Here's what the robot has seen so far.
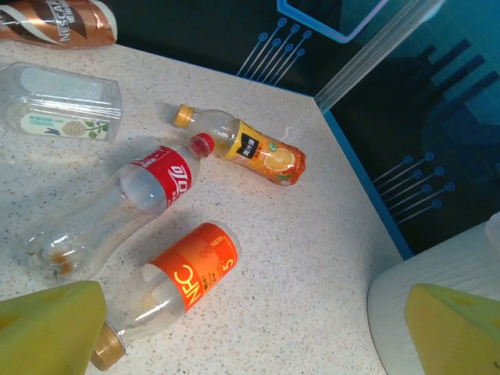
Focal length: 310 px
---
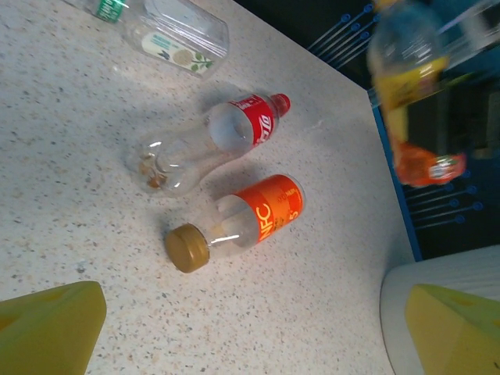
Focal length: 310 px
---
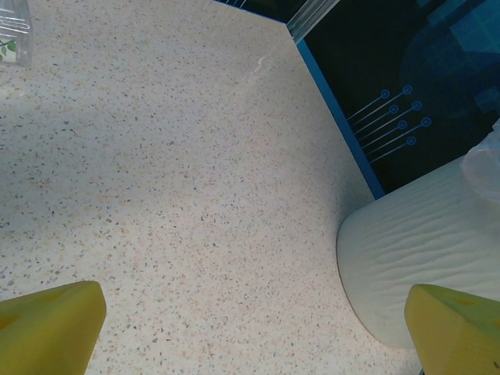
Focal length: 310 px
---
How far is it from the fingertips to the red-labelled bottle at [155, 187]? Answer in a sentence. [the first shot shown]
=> The gap is 0.227 meters.
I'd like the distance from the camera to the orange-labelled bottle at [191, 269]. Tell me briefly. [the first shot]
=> Maybe 0.272 meters.
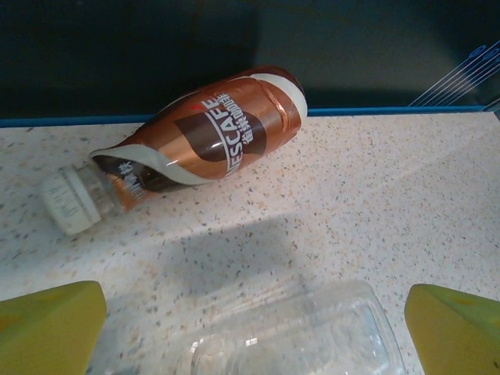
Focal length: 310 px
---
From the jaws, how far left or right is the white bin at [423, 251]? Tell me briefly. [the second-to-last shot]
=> Around 0.195 meters to the right.
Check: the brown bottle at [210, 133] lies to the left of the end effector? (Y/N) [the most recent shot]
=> Y
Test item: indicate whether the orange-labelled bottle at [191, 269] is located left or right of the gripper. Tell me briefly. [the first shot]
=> Left, that's it.
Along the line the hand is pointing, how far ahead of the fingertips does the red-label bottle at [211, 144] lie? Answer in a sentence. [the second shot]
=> The red-label bottle at [211, 144] is 0.205 meters ahead.
